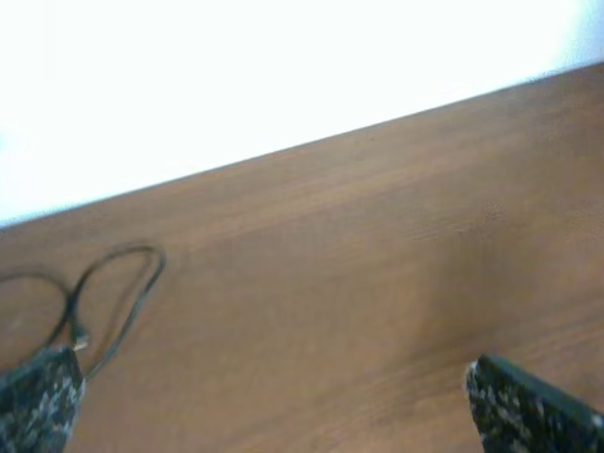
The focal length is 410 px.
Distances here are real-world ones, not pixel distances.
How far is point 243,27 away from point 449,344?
0.436 metres

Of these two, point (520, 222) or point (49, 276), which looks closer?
point (49, 276)

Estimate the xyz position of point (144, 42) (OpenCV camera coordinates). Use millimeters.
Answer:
(-186, -217, 470)

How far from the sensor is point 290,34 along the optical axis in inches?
20.84

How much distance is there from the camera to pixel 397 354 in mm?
414

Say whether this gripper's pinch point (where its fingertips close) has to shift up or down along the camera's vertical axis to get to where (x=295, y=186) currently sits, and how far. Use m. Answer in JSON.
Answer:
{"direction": "up", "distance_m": 0.089}

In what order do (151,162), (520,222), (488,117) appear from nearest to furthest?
1. (520,222)
2. (151,162)
3. (488,117)

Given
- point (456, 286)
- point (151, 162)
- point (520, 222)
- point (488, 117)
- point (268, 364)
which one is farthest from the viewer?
point (488, 117)

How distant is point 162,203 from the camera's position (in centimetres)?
56.0

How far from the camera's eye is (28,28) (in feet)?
1.370

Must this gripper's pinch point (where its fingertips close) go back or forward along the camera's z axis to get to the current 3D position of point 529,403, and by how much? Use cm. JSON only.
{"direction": "back", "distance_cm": 1.7}

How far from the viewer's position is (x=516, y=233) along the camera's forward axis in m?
0.507

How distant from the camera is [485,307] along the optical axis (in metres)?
0.444

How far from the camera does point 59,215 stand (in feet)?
1.806

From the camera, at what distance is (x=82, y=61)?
1.508ft

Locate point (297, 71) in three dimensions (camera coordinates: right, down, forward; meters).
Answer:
(-0.007, -0.217, 0.570)

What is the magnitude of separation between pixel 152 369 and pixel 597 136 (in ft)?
2.241

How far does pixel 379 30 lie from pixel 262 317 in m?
0.421

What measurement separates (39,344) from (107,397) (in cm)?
10.9

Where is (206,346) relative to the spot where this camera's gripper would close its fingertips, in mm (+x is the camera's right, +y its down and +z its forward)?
(-95, 92, 330)

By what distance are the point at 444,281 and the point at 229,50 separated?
38.4cm

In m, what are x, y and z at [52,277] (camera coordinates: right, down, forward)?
(-0.307, 0.063, 0.486)

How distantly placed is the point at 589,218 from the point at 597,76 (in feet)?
1.161

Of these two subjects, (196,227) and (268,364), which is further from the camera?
(196,227)

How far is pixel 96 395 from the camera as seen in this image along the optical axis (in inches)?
15.48

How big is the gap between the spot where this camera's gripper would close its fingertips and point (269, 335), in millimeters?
347
